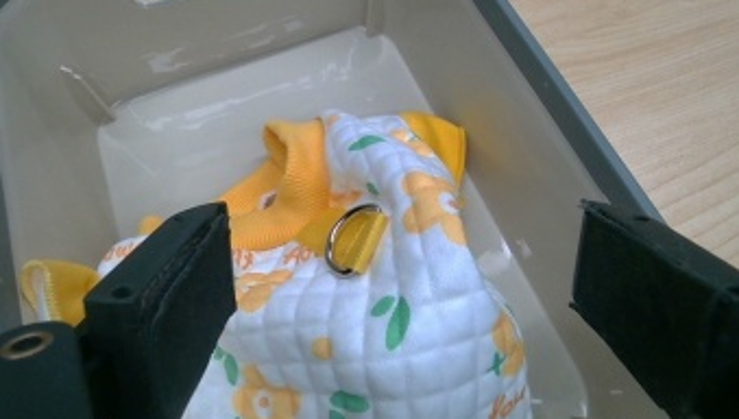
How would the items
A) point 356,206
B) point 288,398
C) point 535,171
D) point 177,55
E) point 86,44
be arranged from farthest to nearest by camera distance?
1. point 177,55
2. point 86,44
3. point 535,171
4. point 356,206
5. point 288,398

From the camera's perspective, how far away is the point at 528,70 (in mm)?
176

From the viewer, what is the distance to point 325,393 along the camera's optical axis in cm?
13.9

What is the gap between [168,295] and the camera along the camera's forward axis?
6.9 centimetres

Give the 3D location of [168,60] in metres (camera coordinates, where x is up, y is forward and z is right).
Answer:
(0.079, 0.244, -0.105)

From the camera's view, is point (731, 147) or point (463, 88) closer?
point (463, 88)

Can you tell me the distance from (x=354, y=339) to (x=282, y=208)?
0.084 metres

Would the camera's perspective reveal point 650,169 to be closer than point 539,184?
No

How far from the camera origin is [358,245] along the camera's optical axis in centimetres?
14.9

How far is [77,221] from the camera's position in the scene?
19.1cm

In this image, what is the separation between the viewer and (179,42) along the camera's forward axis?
0.238 metres

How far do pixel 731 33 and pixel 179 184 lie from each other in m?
0.339

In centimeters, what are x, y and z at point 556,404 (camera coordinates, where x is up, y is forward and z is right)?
(-8.4, 20.6, 8.0)

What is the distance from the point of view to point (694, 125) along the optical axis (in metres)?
0.268

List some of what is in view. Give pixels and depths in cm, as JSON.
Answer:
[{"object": "bin", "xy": [223, 118], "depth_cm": 25.4}]

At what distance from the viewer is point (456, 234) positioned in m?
0.132

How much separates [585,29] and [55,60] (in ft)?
0.953

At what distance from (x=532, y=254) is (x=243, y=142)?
0.510 feet
